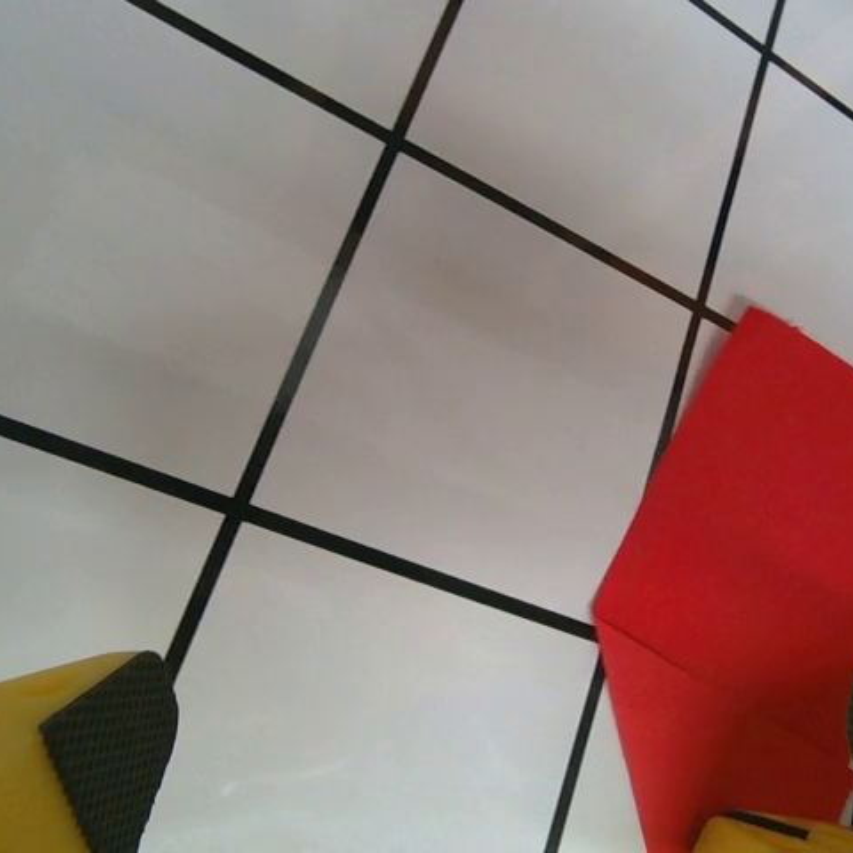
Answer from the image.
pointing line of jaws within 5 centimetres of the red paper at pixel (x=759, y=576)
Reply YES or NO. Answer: NO
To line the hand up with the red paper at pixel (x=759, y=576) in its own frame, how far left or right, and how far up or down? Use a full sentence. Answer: To line the gripper up with the red paper at pixel (x=759, y=576) in its own frame, it should move 7.4 centimetres right and 5.8 centimetres down.
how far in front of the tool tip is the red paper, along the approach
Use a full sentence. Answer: The gripper's remaining advance to be level with the red paper is 9.7 centimetres.
